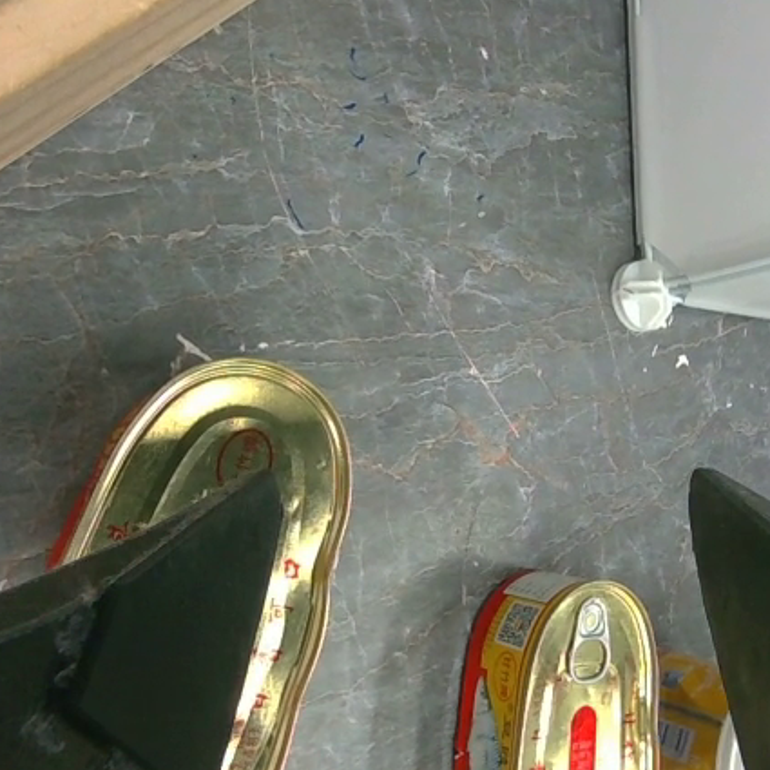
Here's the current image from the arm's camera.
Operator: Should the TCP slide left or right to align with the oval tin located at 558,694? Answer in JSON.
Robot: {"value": "right"}
